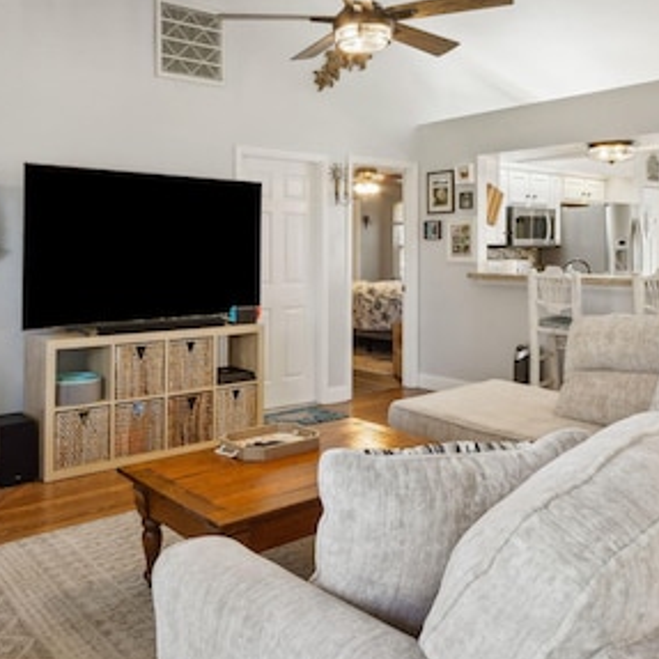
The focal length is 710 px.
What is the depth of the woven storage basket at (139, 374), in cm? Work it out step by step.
Edges: (138, 343), (138, 397)
Actual size ≈ 32.0 cm
Size in the image = 397 − 343 = 54 px
Depth = focal length × actual size ÷ size in the image = 710 × 32.0 ÷ 54 = 420.7 cm
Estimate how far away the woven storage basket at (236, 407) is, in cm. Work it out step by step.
Edges: (233, 385), (233, 434)
Actual size ≈ 31.2 cm
Size in the image = 434 − 385 = 49 px
Depth = focal length × actual size ÷ size in the image = 710 × 31.2 ÷ 49 = 452.1 cm
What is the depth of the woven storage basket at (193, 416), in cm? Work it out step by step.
Edges: (190, 393), (190, 445)
Actual size ≈ 31.9 cm
Size in the image = 445 − 393 = 52 px
Depth = focal length × actual size ÷ size in the image = 710 × 31.9 ÷ 52 = 435.6 cm
